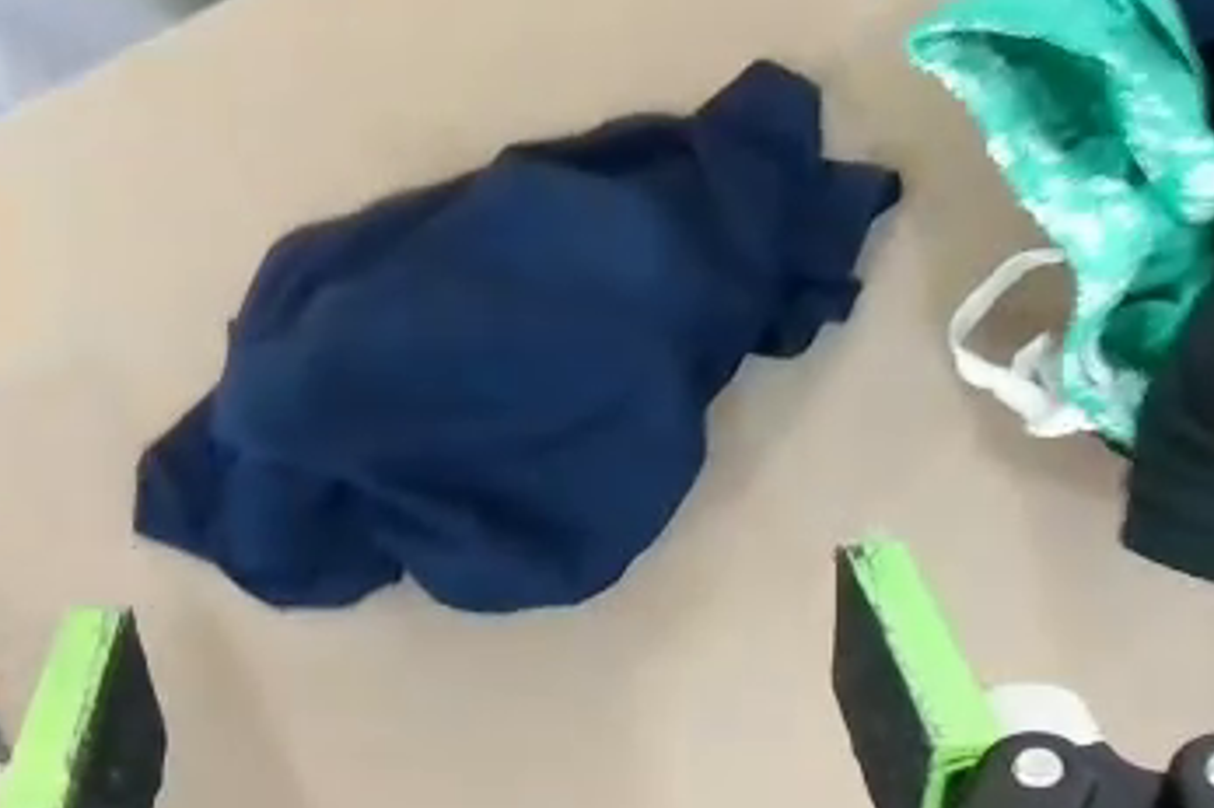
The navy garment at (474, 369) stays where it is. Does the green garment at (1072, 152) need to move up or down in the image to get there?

down

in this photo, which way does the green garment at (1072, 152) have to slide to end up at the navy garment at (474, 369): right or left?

left

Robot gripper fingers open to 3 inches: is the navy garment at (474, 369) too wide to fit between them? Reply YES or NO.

YES

